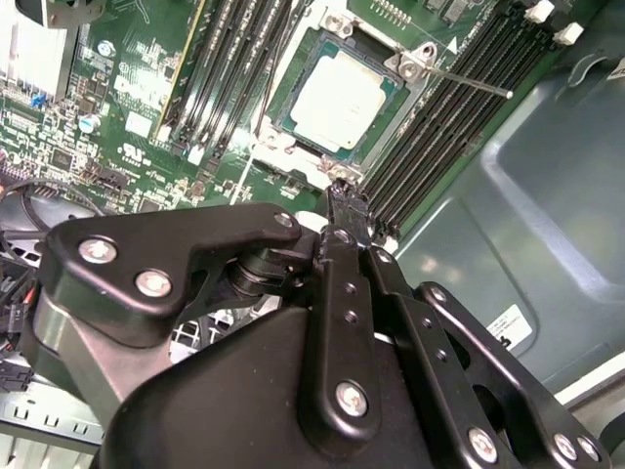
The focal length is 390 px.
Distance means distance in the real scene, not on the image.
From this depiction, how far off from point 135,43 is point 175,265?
176mm

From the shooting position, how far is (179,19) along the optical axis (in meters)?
0.195

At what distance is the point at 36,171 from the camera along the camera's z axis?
9.55 inches

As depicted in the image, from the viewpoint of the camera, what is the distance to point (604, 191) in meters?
0.157

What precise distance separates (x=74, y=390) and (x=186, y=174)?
0.612ft

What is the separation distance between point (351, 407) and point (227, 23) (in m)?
0.193

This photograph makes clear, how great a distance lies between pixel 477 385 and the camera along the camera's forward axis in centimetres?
10.3

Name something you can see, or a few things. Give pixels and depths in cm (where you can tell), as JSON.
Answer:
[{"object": "cpu", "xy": [337, 100], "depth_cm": 21.0}, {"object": "thin locking lever", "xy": [469, 81]}]

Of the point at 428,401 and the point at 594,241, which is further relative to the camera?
the point at 594,241

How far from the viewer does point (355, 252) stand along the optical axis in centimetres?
11.8

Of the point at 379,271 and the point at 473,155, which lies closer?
the point at 379,271

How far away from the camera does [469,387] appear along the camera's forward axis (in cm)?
8.0

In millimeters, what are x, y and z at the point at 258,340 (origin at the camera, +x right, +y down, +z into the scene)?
(-10, 21, 75)

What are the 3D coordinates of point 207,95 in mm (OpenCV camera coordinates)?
(-57, -76, 213)

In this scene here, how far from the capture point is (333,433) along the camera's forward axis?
0.058 metres

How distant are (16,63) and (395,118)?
0.670 feet

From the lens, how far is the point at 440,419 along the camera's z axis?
70mm

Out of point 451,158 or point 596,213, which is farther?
point 451,158
